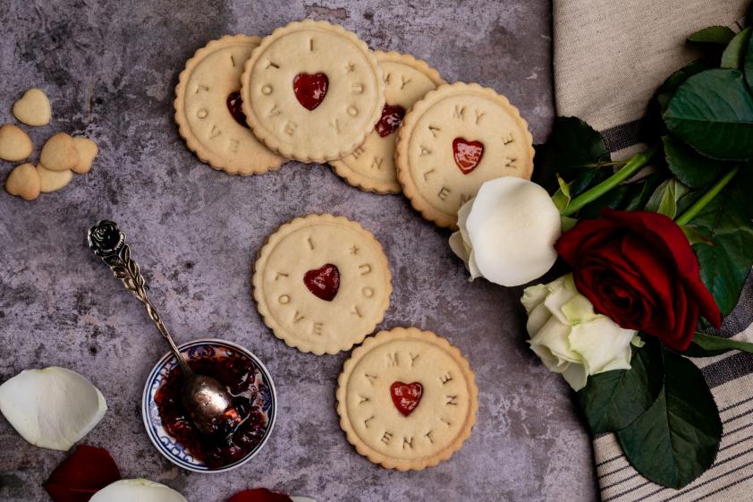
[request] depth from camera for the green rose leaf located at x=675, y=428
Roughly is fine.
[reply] Roughly 46 cm.
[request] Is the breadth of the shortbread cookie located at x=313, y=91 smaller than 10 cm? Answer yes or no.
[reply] yes
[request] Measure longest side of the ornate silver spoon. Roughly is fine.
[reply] 11 cm or so.
